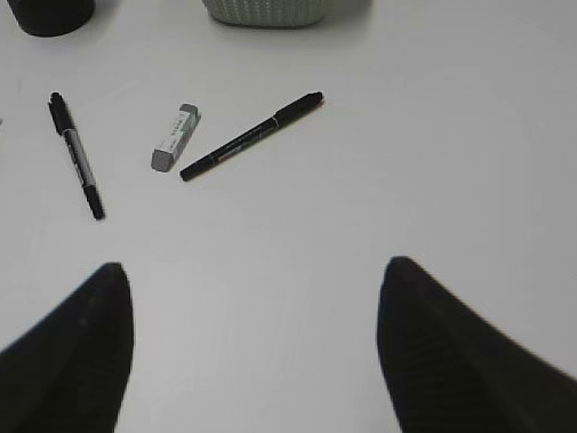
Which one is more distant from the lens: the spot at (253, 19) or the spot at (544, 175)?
the spot at (253, 19)
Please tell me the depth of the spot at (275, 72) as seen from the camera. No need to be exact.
49 cm
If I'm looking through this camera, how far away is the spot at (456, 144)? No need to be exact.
44 cm
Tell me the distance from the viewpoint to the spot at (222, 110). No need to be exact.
47 cm
